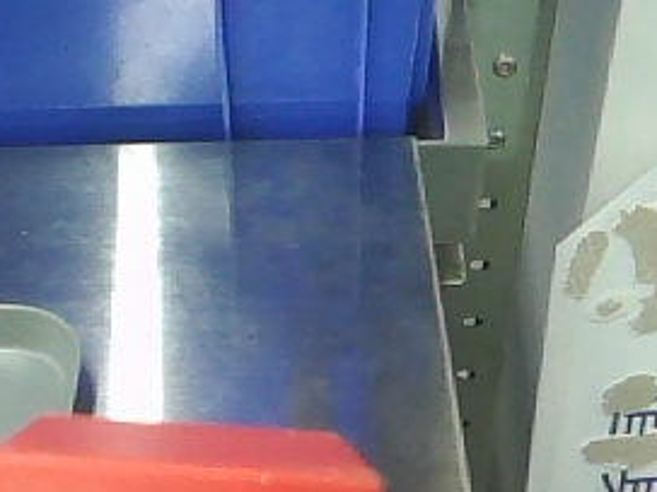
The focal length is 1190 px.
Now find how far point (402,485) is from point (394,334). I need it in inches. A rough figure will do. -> They're about 3 inches apart.
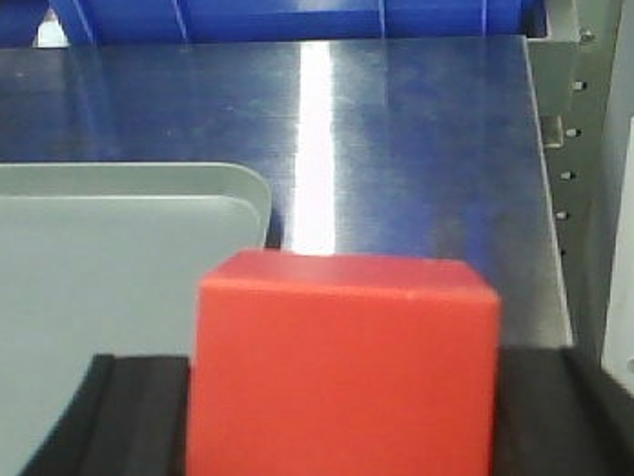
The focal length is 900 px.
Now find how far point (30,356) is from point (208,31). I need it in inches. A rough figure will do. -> They're about 11 inches apart.
